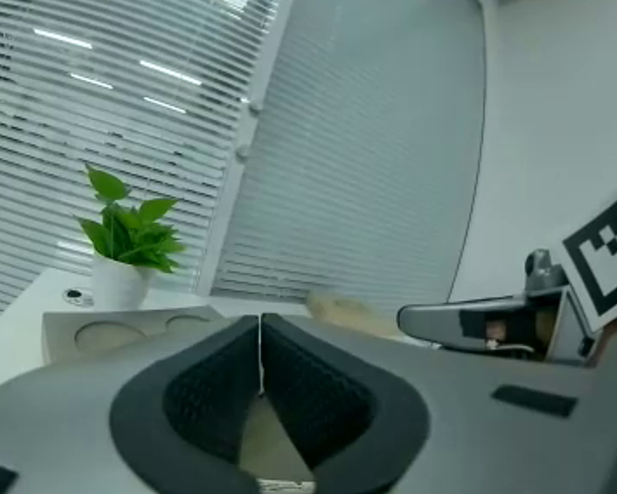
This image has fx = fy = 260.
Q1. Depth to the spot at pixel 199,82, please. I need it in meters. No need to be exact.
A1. 0.43 meters, roughly.

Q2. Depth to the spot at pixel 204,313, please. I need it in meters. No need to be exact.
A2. 0.36 meters, roughly.

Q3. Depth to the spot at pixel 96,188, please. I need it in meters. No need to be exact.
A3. 0.27 meters, roughly.

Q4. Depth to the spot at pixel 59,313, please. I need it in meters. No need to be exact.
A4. 0.21 meters, roughly.

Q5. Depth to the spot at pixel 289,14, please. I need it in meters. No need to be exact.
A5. 0.50 meters, roughly.

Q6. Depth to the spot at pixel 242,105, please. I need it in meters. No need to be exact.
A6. 0.49 meters, roughly.

